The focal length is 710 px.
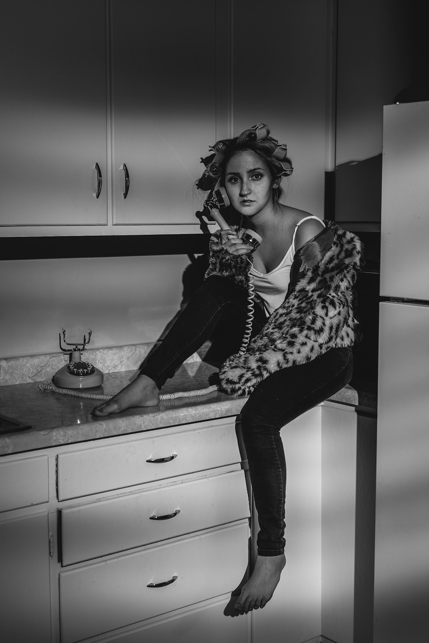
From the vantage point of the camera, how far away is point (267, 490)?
78.6 inches

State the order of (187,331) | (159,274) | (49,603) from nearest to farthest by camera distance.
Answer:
(49,603)
(187,331)
(159,274)

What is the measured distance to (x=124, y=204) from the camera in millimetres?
2152

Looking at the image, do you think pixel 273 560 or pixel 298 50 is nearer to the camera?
pixel 273 560

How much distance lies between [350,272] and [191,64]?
2.70 ft

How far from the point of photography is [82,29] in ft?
6.58

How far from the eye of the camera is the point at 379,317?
1.92 meters

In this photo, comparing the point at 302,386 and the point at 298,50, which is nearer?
the point at 302,386

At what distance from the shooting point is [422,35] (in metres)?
2.46

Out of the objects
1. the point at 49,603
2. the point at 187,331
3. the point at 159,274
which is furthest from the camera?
the point at 159,274

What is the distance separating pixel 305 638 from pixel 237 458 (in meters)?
0.69

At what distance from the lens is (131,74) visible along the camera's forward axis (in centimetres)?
211

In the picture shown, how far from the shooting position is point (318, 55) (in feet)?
8.38

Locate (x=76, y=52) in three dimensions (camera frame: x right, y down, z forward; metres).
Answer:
(-0.39, -0.76, 2.00)

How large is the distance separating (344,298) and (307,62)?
0.93 metres

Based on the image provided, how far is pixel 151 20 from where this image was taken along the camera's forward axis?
2131 mm

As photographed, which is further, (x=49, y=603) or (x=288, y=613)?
(x=288, y=613)

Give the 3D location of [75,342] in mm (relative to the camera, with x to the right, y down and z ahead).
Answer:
(-483, 74, 2471)

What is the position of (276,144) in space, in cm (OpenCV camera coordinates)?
(20, -56, 225)

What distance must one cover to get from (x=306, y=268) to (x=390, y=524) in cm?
77

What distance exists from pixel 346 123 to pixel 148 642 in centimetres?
185

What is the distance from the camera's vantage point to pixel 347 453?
7.17 feet

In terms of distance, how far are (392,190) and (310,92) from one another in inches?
33.9
